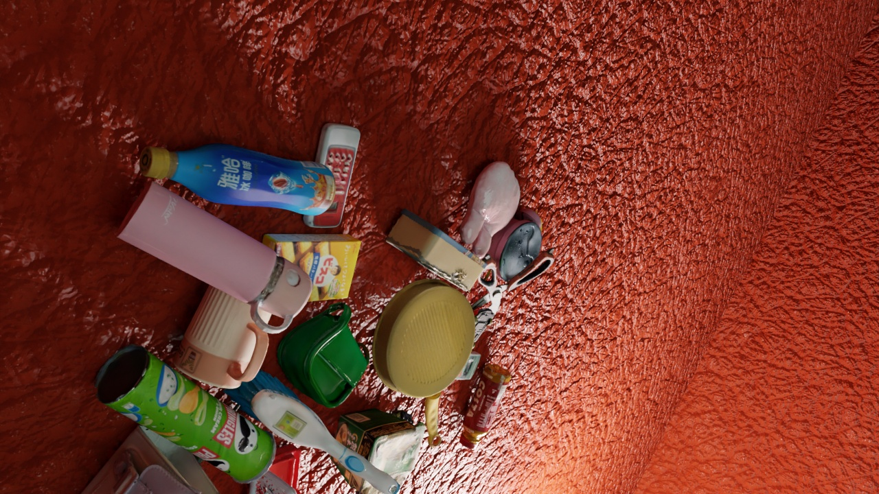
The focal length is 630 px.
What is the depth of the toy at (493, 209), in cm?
104.5
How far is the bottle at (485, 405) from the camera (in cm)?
128.7
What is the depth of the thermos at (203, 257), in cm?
65.8
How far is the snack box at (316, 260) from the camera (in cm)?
82.7
